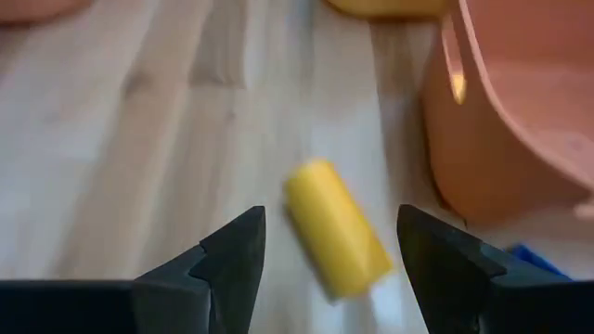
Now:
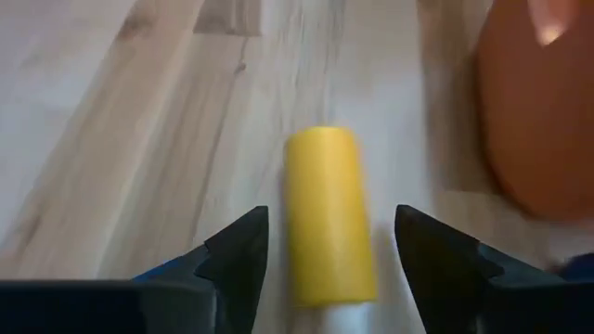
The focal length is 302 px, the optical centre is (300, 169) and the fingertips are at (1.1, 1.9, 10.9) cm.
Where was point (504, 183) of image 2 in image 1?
[446, 198]
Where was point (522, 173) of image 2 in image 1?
[455, 192]
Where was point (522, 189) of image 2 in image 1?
[458, 203]
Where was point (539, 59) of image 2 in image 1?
[458, 113]
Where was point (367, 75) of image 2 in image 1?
[334, 112]
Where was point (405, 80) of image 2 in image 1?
[365, 113]
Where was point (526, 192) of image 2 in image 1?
[461, 205]
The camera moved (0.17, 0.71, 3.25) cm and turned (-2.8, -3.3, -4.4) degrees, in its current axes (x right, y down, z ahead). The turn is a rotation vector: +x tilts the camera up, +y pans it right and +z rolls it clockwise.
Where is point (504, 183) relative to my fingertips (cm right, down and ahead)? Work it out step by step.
Match in image 1: (446, 198)
Lens distortion: small
Without the rotation = (446, 198) rotated by (2.8, 3.3, 4.4) degrees = (465, 196)
Disparity in x = 465 - 504 = -39 px
Pixels from centre = 465 - 300 = 165 px
Depth = (focal length · move right - pixels from centre · move ahead) / disparity = (302 · 0.17 - 165 · 3.25) / (-39) = (51.34 - 536.25) / (-39) = -484.91 / (-39) = 12.4 cm
Right of the camera = (x - centre x) · depth / focal length = (504 - 300) · 12.4 / 302 = 8.4 cm
Down from the camera = (y - centre y) · depth / focal length = (183 - 169) · 12.4 / 302 = 0.6 cm
Offset = (right, down, depth) - fingertips = (8.4, 0.6, 12.4) - (1.1, 1.9, 10.9) = (7.3, -1.3, 1.5) cm
Is that point where the fingertips would close? no
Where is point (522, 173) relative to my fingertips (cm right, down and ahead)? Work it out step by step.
Match in image 1: (455, 192)
Lens distortion: small
Without the rotation = (455, 192) rotated by (2.8, 3.3, 4.4) degrees = (475, 191)
Disparity in x = 475 - 522 = -47 px
Pixels from centre = 475 - 300 = 175 px
Depth = (focal length · move right - pixels from centre · move ahead) / disparity = (302 · 0.17 - 175 · 3.25) / (-47) = (51.34 - 568.75) / (-47) = -517.41 / (-47) = 11.0 cm
Right of the camera = (x - centre x) · depth / focal length = (522 - 300) · 11.0 / 302 = 8.1 cm
Down from the camera = (y - centre y) · depth / focal length = (173 - 169) · 11.0 / 302 = 0.1 cm
Offset = (right, down, depth) - fingertips = (8.1, 0.1, 11.0) - (1.1, 1.9, 10.9) = (7.0, -1.8, 0.1) cm
Is that point where the fingertips would close? no
